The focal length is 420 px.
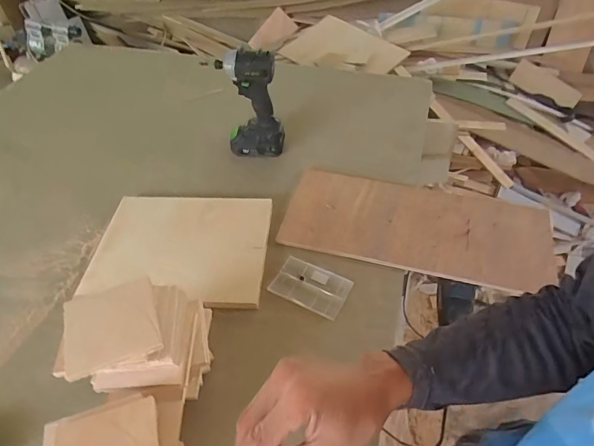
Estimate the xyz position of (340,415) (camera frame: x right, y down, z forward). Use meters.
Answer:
(0.031, 0.138, 0.299)

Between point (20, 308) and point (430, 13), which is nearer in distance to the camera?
point (20, 308)

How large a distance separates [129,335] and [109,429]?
96mm

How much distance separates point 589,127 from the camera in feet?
5.701

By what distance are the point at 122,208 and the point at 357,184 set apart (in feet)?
1.589

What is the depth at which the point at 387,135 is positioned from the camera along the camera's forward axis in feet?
4.271

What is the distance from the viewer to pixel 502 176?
1.531 meters

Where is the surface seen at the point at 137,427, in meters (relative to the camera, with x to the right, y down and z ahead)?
(-0.164, 0.211, 0.433)

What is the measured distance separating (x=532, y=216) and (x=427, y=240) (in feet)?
0.647

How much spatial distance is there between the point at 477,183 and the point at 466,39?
0.631m

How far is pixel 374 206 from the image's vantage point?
845 millimetres

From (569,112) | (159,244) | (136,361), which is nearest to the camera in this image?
(136,361)

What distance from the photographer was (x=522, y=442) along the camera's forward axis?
1.105ft

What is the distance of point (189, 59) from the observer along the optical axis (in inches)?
49.20

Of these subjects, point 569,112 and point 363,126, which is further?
point 569,112

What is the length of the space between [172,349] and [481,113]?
1615mm

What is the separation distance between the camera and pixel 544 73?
6.004 feet

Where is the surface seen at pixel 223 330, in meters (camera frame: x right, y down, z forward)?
(-0.119, 0.174, 0.675)

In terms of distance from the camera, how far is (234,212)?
826 millimetres

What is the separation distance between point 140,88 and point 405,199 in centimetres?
92.8

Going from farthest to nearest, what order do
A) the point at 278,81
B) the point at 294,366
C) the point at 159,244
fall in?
the point at 278,81
the point at 159,244
the point at 294,366

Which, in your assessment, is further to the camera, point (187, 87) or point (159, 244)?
point (187, 87)

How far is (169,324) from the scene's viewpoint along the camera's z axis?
509 millimetres
